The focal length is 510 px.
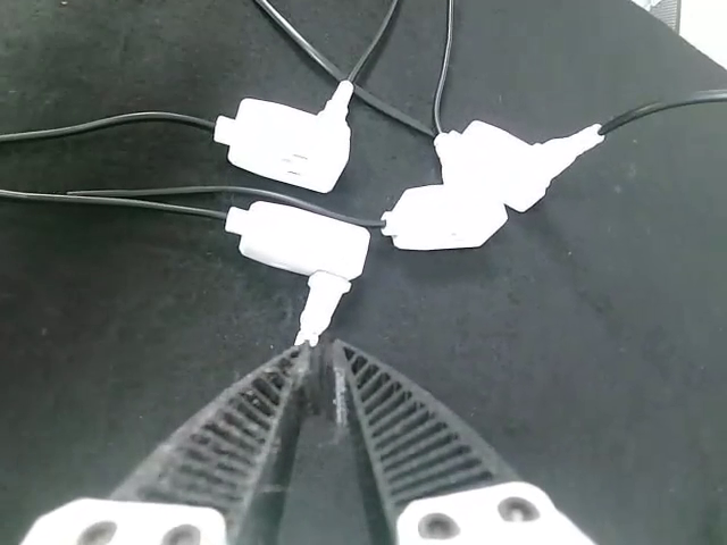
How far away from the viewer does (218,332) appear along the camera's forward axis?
0.201m

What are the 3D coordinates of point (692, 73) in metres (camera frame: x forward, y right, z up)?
(0.363, 0.236, 0.136)

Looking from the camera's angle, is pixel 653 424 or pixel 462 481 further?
pixel 653 424

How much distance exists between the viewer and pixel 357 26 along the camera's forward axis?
269mm

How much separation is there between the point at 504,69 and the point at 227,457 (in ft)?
0.905

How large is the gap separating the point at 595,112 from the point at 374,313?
199 mm

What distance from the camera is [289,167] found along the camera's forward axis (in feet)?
0.703

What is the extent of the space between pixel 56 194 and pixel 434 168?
16.6 cm

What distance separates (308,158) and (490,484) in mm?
155

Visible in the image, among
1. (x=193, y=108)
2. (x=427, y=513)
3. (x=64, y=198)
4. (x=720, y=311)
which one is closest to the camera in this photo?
(x=427, y=513)

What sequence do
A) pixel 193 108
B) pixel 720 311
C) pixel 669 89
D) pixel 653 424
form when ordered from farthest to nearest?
pixel 669 89
pixel 720 311
pixel 653 424
pixel 193 108

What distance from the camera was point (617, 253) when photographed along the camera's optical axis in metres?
0.286

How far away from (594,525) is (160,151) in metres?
0.251

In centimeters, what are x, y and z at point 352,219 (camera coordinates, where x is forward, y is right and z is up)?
(23.0, -0.2, 2.1)

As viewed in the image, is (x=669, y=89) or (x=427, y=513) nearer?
(x=427, y=513)

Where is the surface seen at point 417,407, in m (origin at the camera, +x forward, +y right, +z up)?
(0.101, 0.012, -0.028)

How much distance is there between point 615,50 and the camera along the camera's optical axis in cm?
33.9

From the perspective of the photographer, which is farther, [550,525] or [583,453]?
[583,453]

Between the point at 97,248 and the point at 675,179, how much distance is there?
0.325 metres

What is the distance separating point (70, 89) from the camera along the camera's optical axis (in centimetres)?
20.9

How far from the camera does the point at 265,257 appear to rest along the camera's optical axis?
7.68 inches

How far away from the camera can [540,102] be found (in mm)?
300

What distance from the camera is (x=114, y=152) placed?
8.17 inches
